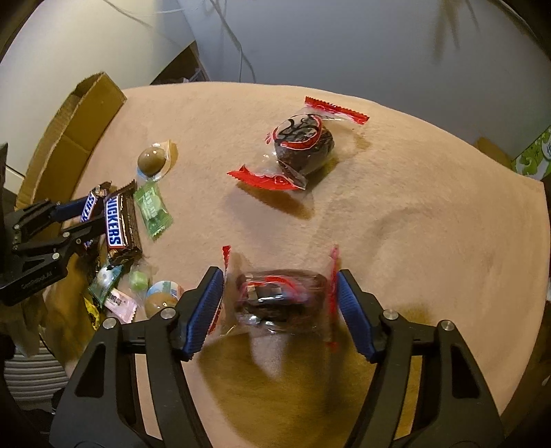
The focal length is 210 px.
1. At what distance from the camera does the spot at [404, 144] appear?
0.137 m
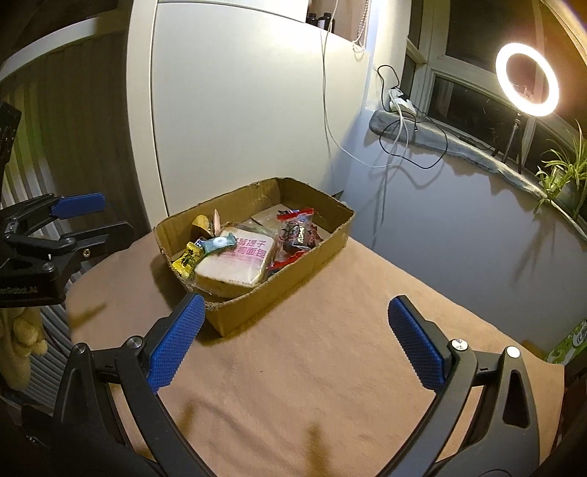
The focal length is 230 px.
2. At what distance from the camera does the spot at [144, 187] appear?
0.293 m
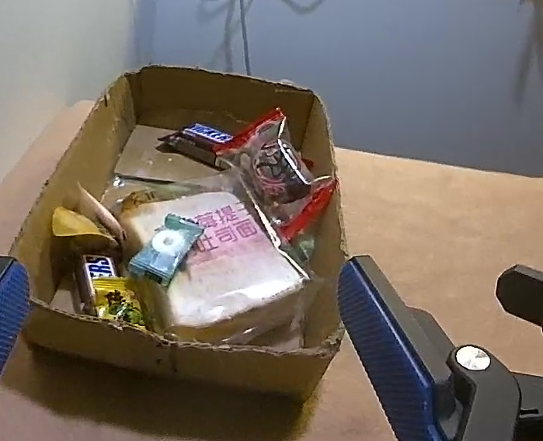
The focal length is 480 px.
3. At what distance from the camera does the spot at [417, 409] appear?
0.079 m
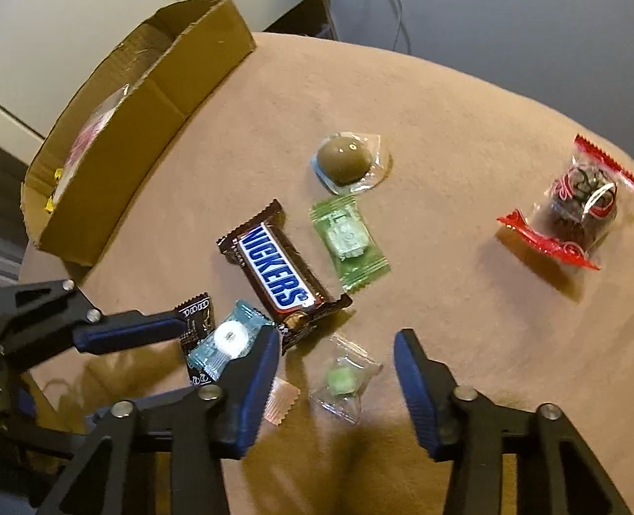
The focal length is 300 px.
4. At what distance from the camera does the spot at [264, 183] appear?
0.178 m
